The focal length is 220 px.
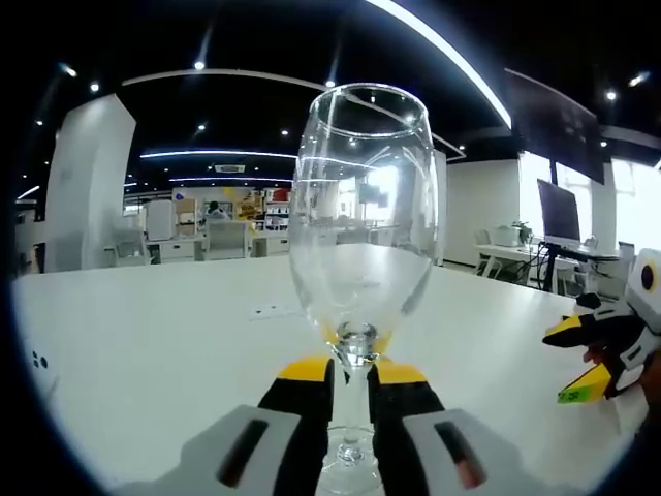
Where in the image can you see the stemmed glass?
[358, 238]

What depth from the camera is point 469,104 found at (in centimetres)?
232.4

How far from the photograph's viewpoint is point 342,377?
220 mm

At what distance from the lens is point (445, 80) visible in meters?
1.915

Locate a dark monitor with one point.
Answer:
(563, 212)

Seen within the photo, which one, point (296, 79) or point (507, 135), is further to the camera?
point (507, 135)

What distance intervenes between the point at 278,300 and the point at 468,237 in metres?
5.299

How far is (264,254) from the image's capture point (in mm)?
2264

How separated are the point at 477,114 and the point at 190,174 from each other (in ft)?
21.930

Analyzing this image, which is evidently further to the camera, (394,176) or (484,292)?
(484,292)

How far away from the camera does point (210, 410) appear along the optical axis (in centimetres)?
13.7

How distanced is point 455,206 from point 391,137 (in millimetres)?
5755

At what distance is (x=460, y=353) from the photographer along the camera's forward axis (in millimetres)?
253

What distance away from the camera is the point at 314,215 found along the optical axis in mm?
67

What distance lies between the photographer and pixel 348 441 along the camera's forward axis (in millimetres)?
126

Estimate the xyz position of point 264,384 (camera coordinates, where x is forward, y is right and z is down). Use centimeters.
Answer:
(19.4, -8.8, 14.1)

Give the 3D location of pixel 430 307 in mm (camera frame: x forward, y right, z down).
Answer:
(429, 178, 111)

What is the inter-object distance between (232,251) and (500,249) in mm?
2665

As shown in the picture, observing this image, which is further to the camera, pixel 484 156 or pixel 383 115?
pixel 484 156
